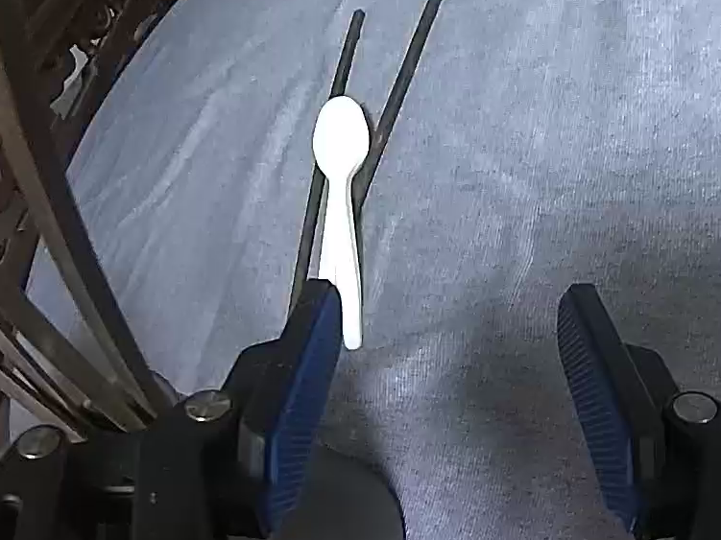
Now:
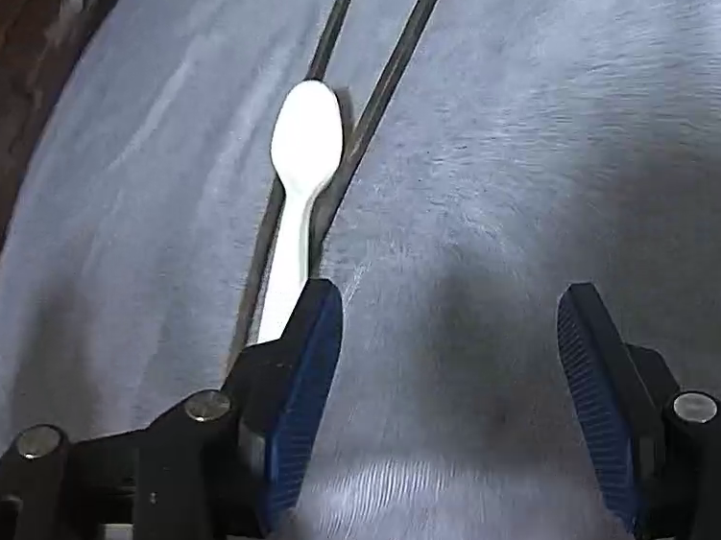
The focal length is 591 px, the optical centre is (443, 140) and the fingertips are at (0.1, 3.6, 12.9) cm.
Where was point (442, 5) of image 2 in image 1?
[432, 37]
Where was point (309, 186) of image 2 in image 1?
[347, 167]
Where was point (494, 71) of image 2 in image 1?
[479, 72]
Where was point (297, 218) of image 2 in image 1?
[341, 191]
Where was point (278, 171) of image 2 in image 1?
[318, 162]
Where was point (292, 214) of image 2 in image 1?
[335, 189]
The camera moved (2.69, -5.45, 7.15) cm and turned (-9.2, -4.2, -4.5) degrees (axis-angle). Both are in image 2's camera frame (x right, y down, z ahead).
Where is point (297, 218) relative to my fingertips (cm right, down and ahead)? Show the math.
In image 1: (341, 191)
Lens distortion: small
With the camera's turn undone = (341, 191) rotated by (9.2, 4.2, 4.5) degrees = (385, 90)
Parallax in y = 90 - 218 = -128 px
Pixels from centre = 90 - 140 = -50 px
Depth = (focal length * move down - pixels from centre * move ahead) / parallax = (591 * (-5.45) - (-50) * 7.15) / (-128) = (-3220.95 - (-357.5)) / (-128) = -2863.45 / (-128) = 22.4 cm
Right of the camera ≈ -5.7 cm
Down from the camera ≈ 3.0 cm
Offset = (right, down, depth) - fingertips = (-5.7, 3.0, 22.4) - (0.1, 3.6, 12.9) = (-5.8, -0.6, 9.5) cm
Is that point where the fingertips would close? no
